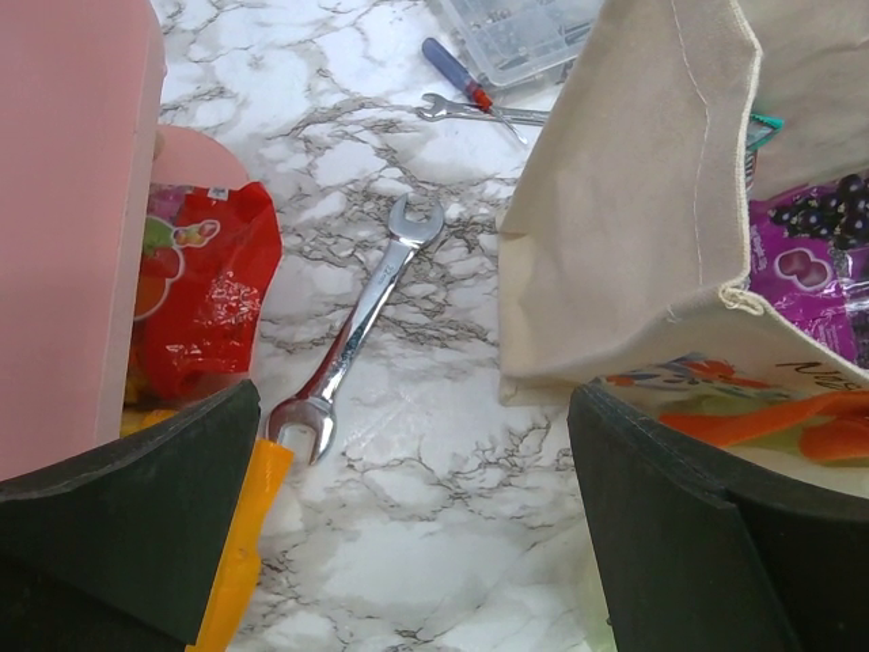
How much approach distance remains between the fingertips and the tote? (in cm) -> 8.6 cm
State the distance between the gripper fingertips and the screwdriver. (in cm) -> 40.5 cm
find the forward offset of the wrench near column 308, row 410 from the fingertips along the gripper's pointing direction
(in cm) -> 11.6 cm
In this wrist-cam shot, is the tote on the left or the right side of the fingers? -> right
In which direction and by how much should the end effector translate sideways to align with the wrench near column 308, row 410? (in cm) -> left: 8.4 cm
